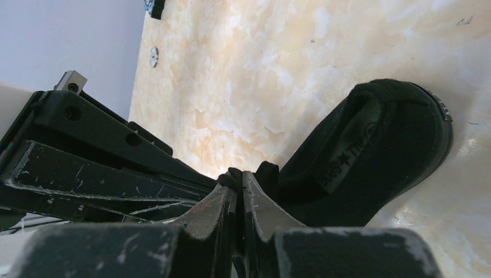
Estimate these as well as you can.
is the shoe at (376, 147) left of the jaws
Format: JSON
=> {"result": false}
